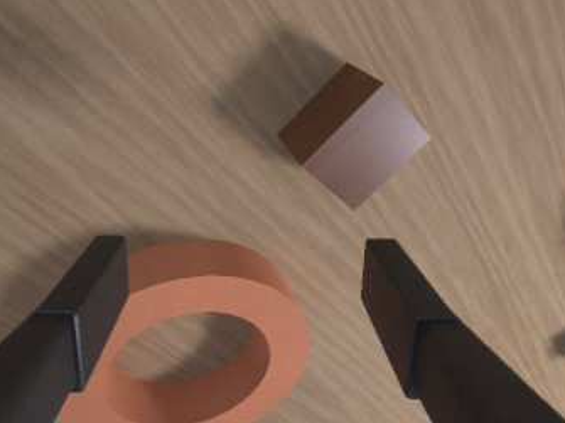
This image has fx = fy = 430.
The separation between the fingertips and the block at column 353, row 135 measures 63 mm.
For pointing at the roll of tape at column 215, row 393, the required shift in the wrist image is down.
The left-right offset of the roll of tape at column 215, row 393 with respect to the end effector is 15 mm left.
Measured along the approach axis, the fingertips are short of the roll of tape at column 215, row 393 by 76 mm.
